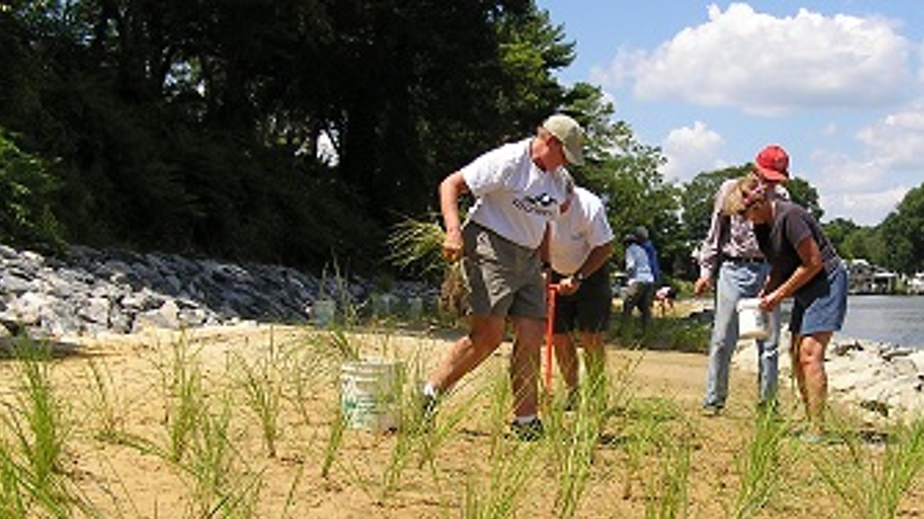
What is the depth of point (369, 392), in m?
5.008
